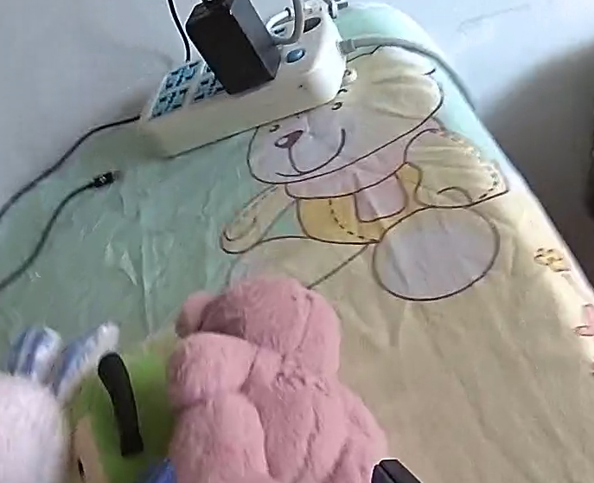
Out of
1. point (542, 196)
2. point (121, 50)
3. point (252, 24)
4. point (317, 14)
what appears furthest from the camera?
point (542, 196)

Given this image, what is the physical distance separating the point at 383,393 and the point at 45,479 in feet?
0.483

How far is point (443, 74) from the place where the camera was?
1.482 ft

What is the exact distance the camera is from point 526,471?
22.2 centimetres

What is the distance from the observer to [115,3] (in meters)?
0.532

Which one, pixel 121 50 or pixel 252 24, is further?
pixel 121 50

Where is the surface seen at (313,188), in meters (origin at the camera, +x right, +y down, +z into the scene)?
(0.010, -0.033, 0.398)

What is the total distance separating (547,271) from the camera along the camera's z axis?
283 mm

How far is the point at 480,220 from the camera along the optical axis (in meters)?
0.319

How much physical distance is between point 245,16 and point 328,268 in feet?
0.632

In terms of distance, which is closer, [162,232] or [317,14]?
[162,232]

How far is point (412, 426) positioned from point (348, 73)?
0.291 m

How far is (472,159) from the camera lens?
355 millimetres

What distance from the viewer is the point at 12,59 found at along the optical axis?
541mm

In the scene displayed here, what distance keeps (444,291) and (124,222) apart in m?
0.268

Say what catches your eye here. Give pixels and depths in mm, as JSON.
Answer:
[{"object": "pink bear", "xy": [273, 408], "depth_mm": 209}, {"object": "bed", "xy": [575, 408], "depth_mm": 230}]

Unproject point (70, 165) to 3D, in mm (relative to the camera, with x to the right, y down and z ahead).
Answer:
(-215, -76, 590)

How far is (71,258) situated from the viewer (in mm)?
477
